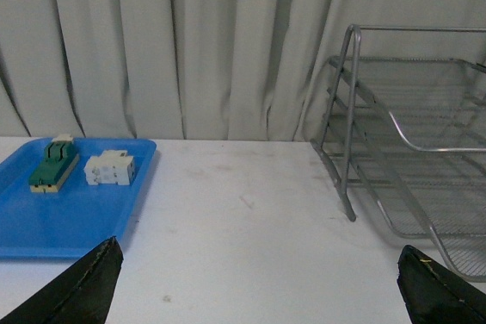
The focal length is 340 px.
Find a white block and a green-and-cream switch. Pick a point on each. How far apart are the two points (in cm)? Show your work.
White block: at (110, 169), depth ≈ 57.9 cm
Green-and-cream switch: at (54, 165), depth ≈ 60.0 cm
Difference across the image ≈ 10.6 cm
Depth difference = 60.0 - 57.9 = 2.1 cm
Distance = sqrt(difference across the image^2 + depth difference^2) = sqrt(10.6^2 + 2.1^2) = 10.8 cm
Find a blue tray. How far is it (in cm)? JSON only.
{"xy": [0, 216], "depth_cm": 51.9}
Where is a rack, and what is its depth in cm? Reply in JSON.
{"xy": [349, 121], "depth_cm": 52.2}
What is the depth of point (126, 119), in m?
0.719
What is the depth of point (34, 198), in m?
0.558
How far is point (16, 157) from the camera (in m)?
0.624
